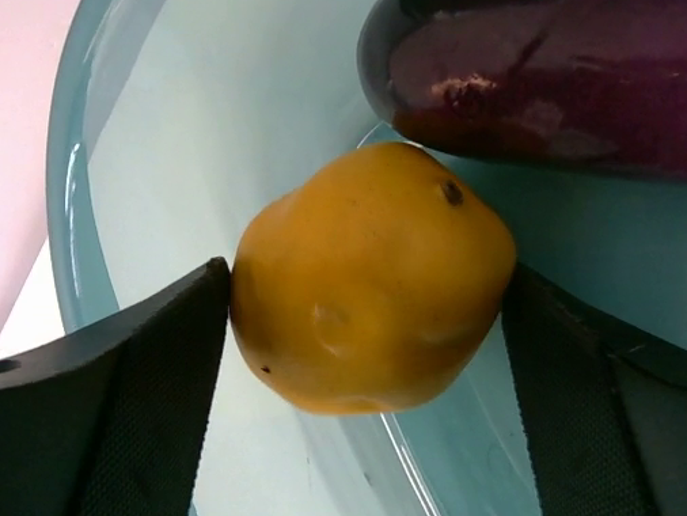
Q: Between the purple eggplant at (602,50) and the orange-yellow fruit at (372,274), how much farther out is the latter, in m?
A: about 0.021 meters
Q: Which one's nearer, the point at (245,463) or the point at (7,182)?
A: the point at (245,463)
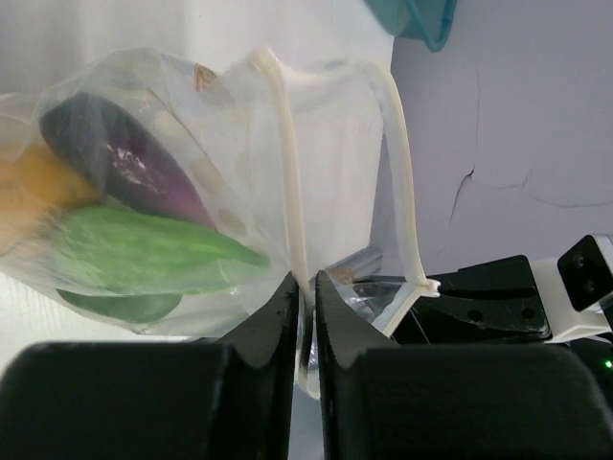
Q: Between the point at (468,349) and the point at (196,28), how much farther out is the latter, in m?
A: about 0.300 meters
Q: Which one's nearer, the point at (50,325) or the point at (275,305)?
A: the point at (275,305)
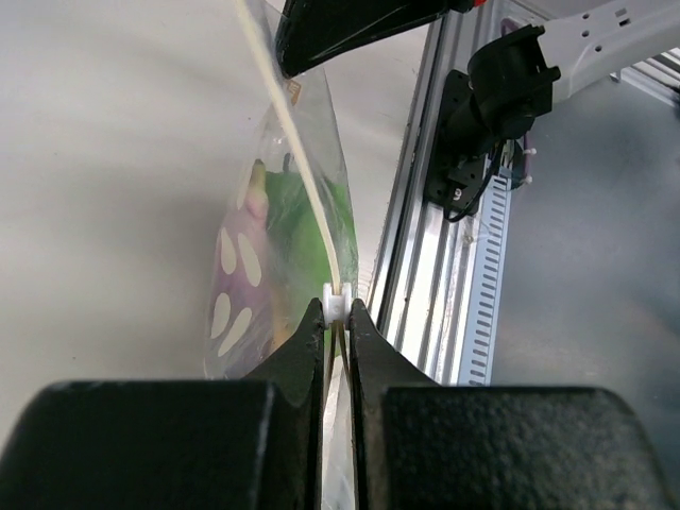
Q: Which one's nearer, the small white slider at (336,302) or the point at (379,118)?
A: the small white slider at (336,302)
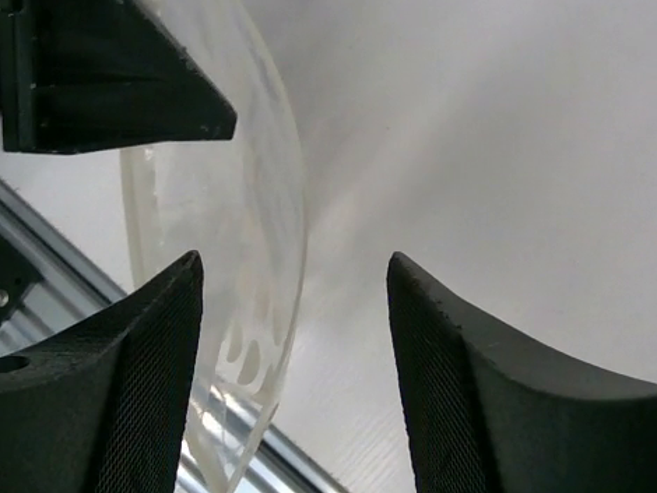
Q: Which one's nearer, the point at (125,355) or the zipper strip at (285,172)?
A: the point at (125,355)
